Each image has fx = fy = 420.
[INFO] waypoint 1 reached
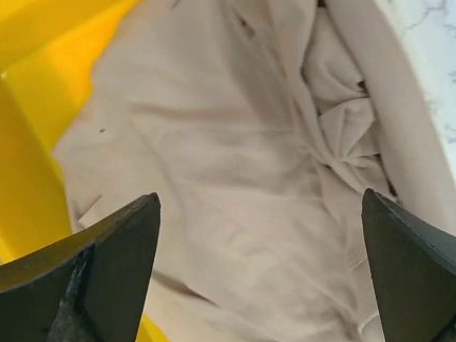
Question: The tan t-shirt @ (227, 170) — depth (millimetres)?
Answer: 252

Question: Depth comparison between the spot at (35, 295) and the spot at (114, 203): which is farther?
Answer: spot at (114, 203)

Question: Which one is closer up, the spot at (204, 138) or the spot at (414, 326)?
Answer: spot at (414, 326)

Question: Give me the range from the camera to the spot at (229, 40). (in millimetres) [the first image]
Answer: 214

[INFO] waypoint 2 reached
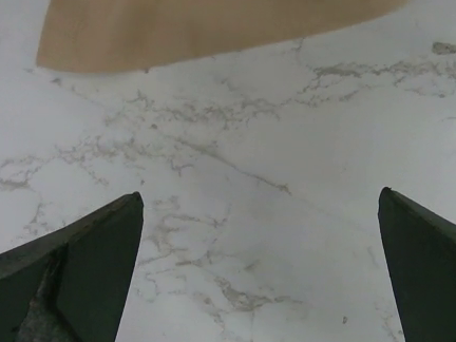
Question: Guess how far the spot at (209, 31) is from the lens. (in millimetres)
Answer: 262

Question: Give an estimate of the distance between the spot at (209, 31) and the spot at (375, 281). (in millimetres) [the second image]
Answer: 182

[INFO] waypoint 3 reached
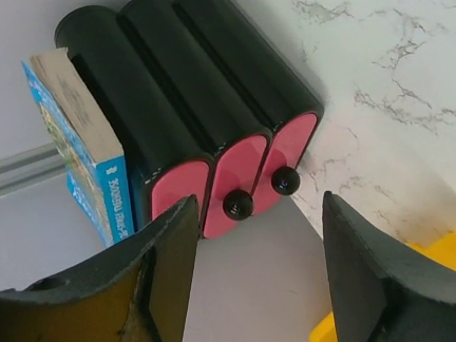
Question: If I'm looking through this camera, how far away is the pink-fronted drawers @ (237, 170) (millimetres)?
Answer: 377

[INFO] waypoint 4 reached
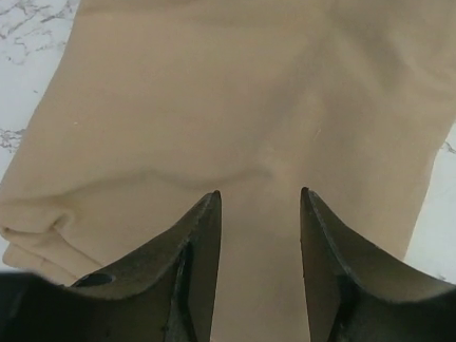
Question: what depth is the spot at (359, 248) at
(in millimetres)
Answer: 93

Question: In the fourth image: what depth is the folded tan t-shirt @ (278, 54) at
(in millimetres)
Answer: 210

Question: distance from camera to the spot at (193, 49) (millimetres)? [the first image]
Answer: 225

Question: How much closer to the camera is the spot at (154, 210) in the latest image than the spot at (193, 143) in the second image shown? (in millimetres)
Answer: 40

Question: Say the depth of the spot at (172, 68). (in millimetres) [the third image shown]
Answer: 368

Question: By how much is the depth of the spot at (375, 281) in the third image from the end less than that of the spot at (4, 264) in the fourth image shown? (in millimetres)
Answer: 48

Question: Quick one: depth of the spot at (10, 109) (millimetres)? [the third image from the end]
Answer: 312

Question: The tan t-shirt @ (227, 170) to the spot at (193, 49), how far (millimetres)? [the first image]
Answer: 73

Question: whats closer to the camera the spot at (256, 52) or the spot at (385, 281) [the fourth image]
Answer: spot at (385, 281)

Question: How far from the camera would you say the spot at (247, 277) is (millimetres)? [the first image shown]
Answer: 270

